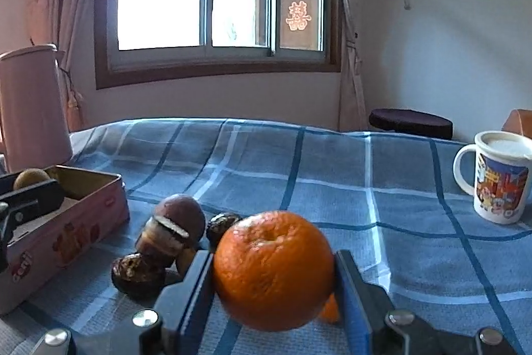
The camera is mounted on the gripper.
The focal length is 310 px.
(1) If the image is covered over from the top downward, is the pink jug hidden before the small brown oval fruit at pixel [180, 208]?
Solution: yes
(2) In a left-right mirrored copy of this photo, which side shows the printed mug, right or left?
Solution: left
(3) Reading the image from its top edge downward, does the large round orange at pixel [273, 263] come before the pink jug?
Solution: no
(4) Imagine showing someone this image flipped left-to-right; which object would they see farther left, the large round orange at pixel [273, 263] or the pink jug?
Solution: the large round orange
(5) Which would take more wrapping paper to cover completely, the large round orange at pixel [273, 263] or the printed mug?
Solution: the printed mug
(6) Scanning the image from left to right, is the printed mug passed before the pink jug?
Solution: no
